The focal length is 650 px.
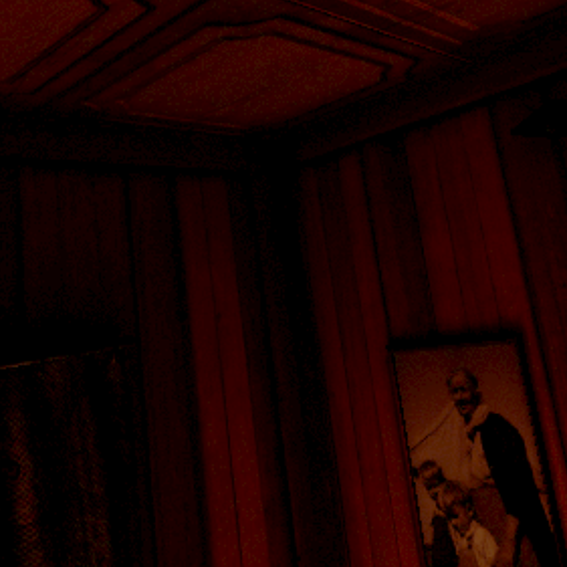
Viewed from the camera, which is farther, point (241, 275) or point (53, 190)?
point (241, 275)

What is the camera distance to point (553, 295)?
1561mm

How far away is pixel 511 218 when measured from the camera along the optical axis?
5.30ft

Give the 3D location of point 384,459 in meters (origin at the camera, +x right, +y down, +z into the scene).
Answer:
(0.30, 0.49, 1.99)

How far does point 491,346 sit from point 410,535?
0.61 metres

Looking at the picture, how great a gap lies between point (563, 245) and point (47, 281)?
1.27m

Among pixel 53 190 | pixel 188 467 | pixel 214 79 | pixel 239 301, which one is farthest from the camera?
pixel 239 301

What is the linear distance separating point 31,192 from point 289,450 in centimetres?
110

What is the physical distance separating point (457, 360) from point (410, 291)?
0.23 meters

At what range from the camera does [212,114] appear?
5.99 feet

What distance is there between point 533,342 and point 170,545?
106 cm

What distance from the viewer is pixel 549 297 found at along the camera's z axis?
157cm

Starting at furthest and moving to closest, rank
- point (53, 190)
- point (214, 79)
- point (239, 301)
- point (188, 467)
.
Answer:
point (239, 301)
point (188, 467)
point (53, 190)
point (214, 79)

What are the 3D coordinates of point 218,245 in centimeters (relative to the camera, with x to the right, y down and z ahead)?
(-19, -13, 206)

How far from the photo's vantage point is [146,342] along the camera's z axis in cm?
186

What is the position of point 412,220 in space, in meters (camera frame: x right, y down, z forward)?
(0.38, -0.19, 1.84)

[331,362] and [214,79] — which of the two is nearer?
[214,79]

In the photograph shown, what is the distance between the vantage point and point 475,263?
1.71 metres

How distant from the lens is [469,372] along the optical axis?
1748mm

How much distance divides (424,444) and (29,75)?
4.52 ft

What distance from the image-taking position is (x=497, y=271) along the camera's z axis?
1.66m

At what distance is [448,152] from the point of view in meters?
1.73
